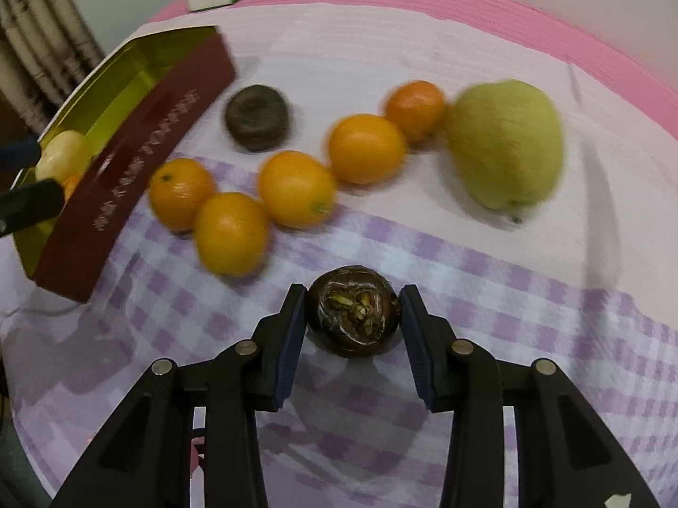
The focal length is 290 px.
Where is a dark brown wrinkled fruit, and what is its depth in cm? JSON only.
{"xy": [353, 307], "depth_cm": 10.6}
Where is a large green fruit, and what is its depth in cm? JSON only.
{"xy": [504, 134], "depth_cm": 10.4}
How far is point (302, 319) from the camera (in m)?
0.10
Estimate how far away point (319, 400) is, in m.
0.11
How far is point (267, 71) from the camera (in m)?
0.21
